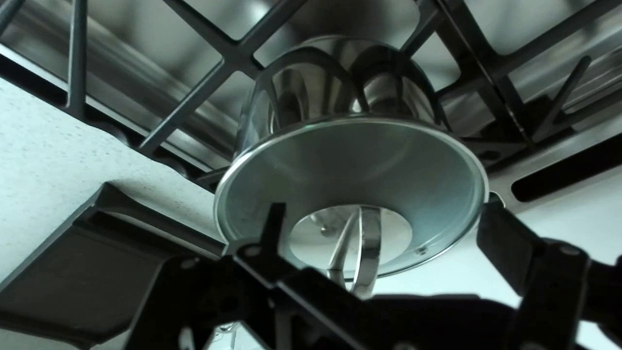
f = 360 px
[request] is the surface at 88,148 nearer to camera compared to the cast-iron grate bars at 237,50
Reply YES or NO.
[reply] NO
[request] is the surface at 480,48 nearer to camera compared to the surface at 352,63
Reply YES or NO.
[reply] NO
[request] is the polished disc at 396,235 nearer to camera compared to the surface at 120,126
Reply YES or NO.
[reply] YES
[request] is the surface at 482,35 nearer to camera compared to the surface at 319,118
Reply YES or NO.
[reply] NO
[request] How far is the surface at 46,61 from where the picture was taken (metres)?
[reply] 0.288
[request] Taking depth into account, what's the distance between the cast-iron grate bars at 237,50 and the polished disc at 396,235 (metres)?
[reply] 0.174
